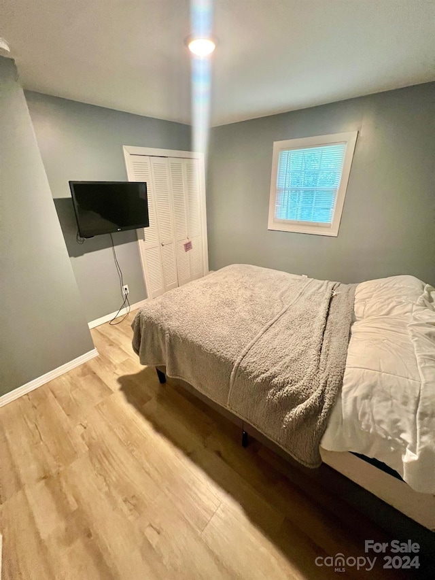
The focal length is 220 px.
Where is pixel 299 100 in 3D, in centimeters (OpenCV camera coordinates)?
(83, -192, 222)

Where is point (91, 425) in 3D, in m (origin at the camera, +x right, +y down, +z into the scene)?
(-0.92, 0.99, 1.60)

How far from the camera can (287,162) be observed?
2727 millimetres

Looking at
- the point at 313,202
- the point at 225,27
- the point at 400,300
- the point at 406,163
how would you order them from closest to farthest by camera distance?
the point at 225,27
the point at 400,300
the point at 406,163
the point at 313,202

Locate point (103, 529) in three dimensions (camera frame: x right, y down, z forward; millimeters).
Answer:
(-576, 1211, 1107)

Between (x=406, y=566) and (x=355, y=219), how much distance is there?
2.60 m

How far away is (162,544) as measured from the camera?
1.05 meters

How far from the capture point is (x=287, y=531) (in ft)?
3.58

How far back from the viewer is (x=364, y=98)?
211 cm

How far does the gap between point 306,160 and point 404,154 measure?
93 cm

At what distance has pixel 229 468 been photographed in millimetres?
1341

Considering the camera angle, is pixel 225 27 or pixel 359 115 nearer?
pixel 225 27

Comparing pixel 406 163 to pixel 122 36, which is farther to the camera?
pixel 406 163

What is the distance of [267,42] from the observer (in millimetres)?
1306

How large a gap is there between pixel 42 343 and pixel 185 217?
2414mm

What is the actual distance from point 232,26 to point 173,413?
2.44m

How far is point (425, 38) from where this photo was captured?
4.19 feet

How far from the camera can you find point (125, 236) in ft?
9.07

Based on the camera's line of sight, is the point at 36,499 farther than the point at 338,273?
No

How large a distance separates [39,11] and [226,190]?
8.33ft

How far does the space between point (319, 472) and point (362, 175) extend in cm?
264

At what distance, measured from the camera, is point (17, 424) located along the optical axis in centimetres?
162

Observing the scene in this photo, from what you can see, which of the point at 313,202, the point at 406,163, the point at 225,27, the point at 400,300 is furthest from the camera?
the point at 313,202
